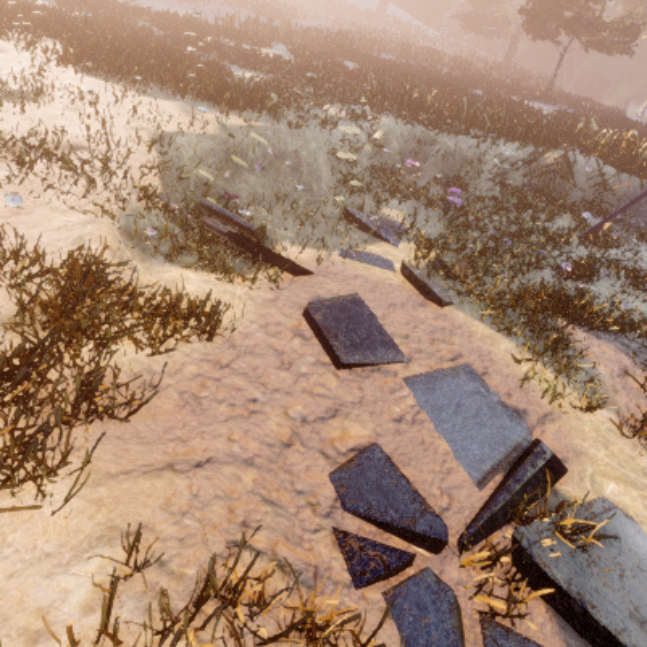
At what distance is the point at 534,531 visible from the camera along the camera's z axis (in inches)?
177

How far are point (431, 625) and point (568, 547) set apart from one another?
58.5 inches

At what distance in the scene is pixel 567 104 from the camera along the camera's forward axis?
33175mm

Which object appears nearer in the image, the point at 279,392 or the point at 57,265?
the point at 279,392

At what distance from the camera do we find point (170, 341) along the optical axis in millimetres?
6248

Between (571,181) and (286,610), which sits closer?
(286,610)

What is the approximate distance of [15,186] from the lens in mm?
7745

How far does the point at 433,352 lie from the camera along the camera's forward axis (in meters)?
7.18

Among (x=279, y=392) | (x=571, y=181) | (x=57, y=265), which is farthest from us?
(x=571, y=181)

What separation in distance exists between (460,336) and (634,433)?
8.44 ft

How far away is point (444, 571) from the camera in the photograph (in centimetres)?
442

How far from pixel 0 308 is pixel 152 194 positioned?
10.9 ft

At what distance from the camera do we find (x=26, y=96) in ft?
32.1

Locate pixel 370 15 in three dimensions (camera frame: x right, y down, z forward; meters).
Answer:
(6.06, -39.29, 63.93)

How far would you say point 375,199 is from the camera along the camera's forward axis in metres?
12.2

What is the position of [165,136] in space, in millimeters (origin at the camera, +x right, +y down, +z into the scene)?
(-2915, -3493, 9590)

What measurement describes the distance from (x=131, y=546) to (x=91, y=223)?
5191 millimetres

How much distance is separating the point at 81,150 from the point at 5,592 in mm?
7244

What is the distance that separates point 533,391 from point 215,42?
60.8 ft

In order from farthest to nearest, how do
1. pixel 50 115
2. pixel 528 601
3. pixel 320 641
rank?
pixel 50 115
pixel 528 601
pixel 320 641

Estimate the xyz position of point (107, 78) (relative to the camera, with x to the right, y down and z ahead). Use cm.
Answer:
(-509, -582, 1222)

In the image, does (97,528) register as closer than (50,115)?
Yes

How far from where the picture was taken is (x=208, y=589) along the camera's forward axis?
3.26 meters
